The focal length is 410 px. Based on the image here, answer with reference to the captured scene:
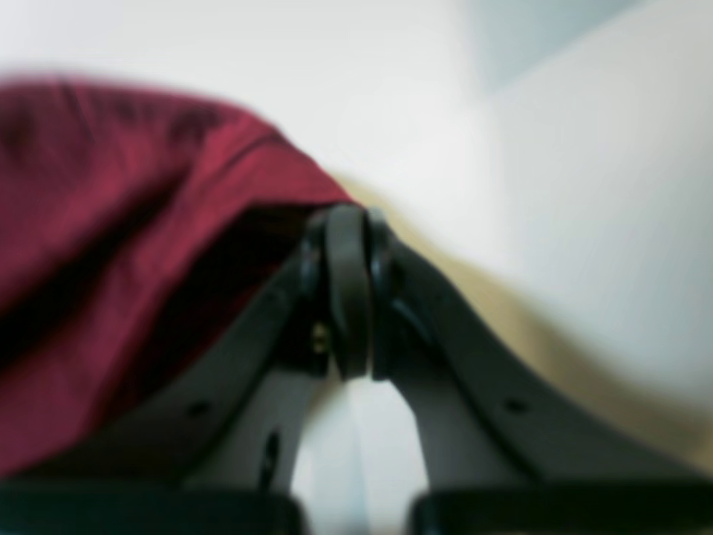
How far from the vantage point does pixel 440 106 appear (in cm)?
16.4

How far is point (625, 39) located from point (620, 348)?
133mm

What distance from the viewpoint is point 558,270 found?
159 millimetres

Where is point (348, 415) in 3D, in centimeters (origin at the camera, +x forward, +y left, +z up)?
(14.6, 0.3, -5.3)

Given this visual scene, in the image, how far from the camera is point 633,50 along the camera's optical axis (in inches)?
6.87

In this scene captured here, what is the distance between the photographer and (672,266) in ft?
0.53

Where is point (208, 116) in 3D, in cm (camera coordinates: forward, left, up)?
(15.5, 5.6, 5.7)

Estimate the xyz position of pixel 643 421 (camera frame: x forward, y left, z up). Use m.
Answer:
(0.152, -0.109, -0.059)

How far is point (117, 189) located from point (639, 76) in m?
0.22

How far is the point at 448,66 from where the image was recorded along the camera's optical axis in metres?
0.17

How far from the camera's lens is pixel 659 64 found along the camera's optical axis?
175 millimetres

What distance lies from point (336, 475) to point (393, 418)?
0.03m

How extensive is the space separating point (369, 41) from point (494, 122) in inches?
2.38

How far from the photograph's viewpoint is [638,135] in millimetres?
169

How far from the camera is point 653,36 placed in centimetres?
17.6

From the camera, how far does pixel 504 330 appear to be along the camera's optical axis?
0.15m

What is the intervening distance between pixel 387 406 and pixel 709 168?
0.554 ft

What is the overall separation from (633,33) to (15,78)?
0.827 ft
